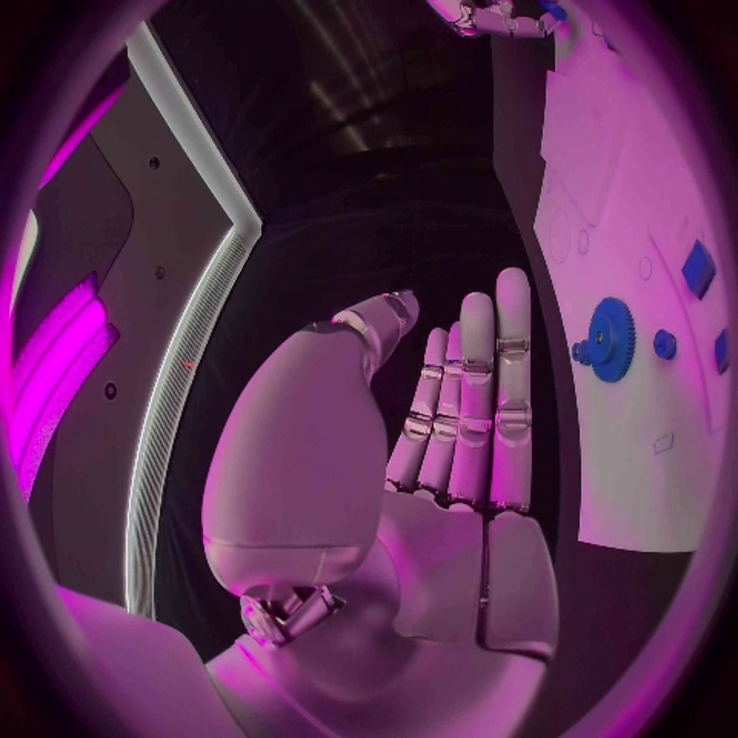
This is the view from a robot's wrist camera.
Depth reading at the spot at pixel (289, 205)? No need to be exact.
About 140 cm.
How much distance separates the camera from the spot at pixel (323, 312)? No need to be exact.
Its depth is about 93 cm.
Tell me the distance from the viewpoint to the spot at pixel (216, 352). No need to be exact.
It's about 113 cm away.
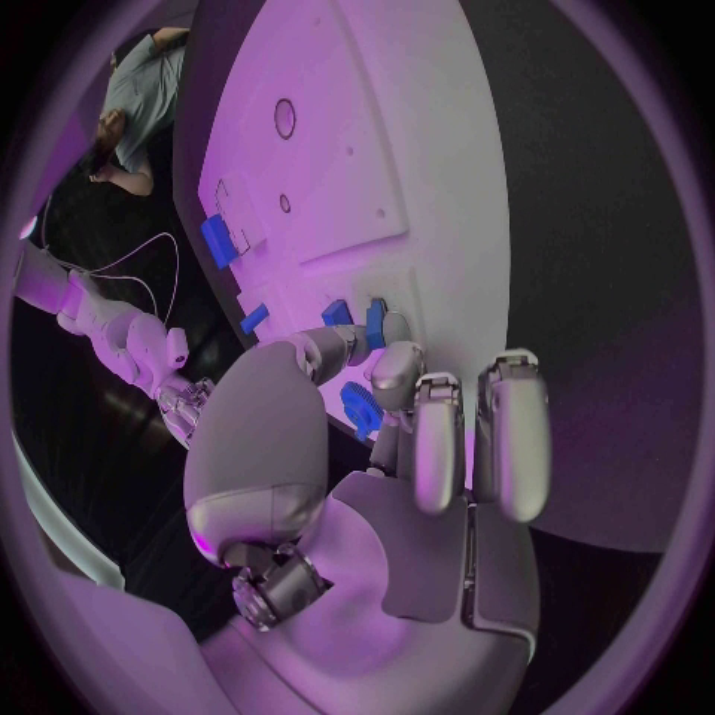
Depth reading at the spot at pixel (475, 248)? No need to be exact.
About 9 cm.
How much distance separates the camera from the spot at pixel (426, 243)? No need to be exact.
Its depth is about 10 cm.
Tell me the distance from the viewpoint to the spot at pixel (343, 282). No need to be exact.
It's about 14 cm away.
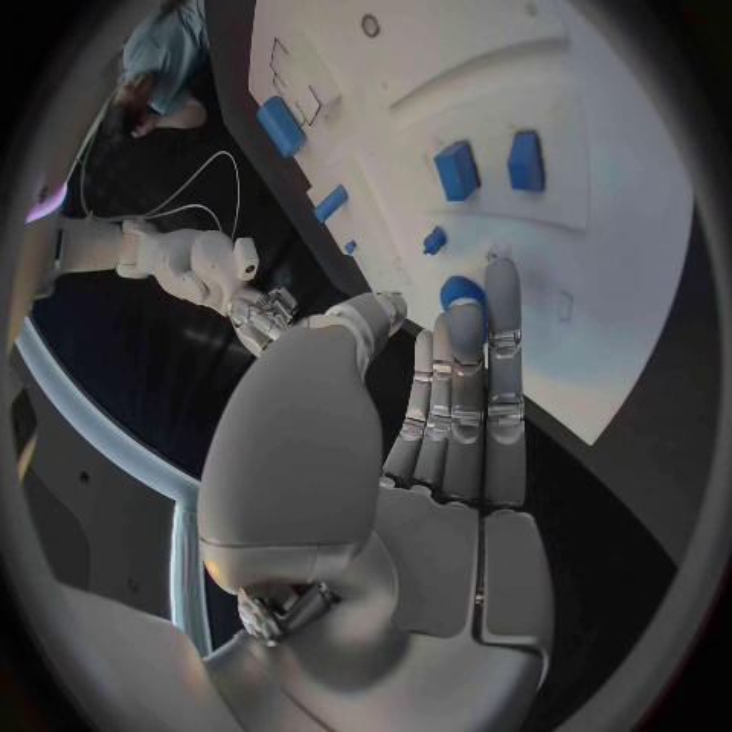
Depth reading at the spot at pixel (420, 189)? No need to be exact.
About 14 cm.
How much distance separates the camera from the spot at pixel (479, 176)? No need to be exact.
Its depth is about 8 cm.
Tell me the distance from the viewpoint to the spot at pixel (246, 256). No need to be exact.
It's about 30 cm away.
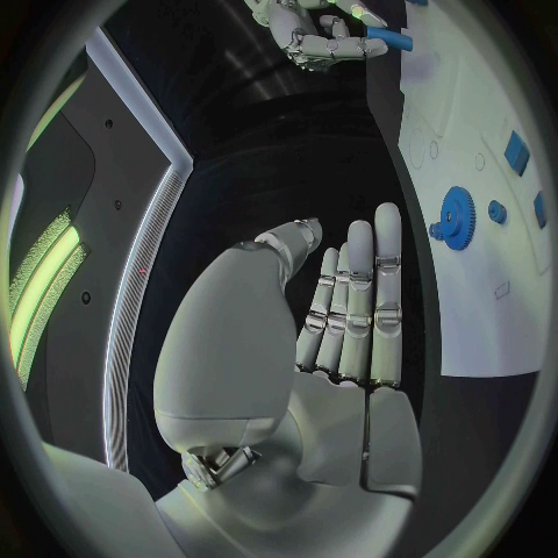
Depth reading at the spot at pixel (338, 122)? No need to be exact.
About 90 cm.
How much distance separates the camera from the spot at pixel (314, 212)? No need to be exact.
Its depth is about 78 cm.
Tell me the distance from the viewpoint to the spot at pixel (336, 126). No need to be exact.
It's about 90 cm away.
